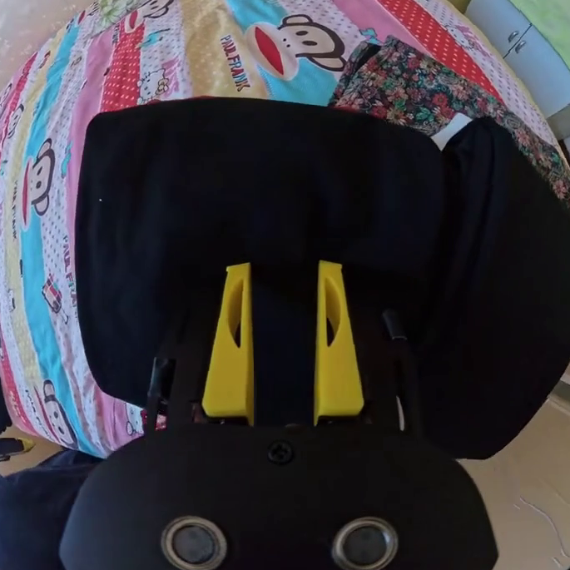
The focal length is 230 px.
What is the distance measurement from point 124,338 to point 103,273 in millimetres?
57

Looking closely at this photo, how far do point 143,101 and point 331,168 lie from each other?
0.359 metres

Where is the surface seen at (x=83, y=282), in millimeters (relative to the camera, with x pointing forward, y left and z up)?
(160, 177, 0)

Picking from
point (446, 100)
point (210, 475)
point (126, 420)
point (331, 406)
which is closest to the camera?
point (210, 475)

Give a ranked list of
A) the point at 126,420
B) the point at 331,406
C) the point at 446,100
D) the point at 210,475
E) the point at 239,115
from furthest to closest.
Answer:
the point at 126,420
the point at 446,100
the point at 239,115
the point at 331,406
the point at 210,475

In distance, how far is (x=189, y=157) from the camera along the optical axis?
0.431 ft

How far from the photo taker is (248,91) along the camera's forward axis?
24.5 centimetres

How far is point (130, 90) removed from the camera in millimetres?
258

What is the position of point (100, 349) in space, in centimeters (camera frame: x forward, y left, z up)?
(17.2, 17.1, -6.2)

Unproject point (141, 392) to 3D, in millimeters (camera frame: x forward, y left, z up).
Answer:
(180, 132, -101)

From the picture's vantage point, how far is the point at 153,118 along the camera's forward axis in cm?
13.0

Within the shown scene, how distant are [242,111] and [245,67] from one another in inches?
8.97

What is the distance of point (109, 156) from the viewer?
134 mm

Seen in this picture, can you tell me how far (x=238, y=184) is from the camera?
13.2cm

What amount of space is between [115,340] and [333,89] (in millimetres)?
372

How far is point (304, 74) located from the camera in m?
0.235

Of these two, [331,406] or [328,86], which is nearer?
[331,406]

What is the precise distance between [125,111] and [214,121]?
0.296 feet

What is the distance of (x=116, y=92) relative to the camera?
26.0 centimetres

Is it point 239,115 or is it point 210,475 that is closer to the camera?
point 210,475

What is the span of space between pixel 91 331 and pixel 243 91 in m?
0.337

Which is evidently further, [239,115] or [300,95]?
[300,95]

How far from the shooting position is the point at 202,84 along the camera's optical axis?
249 mm
